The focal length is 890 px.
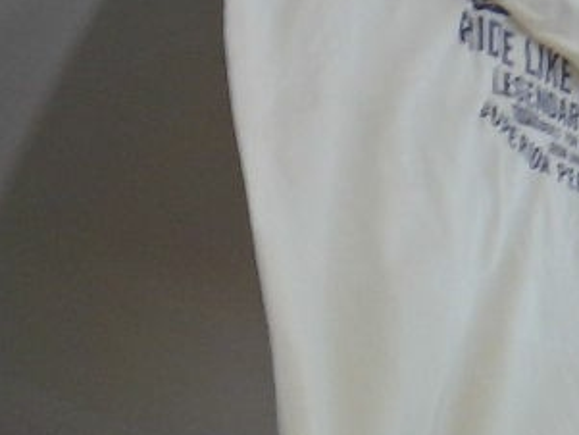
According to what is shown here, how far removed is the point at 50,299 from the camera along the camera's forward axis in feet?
1.043

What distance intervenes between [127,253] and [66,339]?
39mm

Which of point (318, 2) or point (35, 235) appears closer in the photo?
point (35, 235)

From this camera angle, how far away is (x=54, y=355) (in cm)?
31.8

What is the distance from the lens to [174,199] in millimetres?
339

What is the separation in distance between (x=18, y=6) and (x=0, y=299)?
0.102 m

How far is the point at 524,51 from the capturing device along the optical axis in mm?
405

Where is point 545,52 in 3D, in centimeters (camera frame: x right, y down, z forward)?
(11.4, -7.3, 41.2)

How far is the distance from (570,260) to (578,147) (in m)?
0.053

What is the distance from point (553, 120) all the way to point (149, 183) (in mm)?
189

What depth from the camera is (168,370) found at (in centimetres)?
33.8

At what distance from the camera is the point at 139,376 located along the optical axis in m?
0.333

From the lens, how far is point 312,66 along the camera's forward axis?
35.1cm

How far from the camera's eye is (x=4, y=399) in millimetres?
310

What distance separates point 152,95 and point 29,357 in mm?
106

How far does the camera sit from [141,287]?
333mm

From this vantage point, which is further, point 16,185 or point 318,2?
point 318,2

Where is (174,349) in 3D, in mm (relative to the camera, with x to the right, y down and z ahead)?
(-44, 50, 339)

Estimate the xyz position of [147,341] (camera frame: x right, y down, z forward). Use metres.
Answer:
(-0.054, 0.047, 0.334)
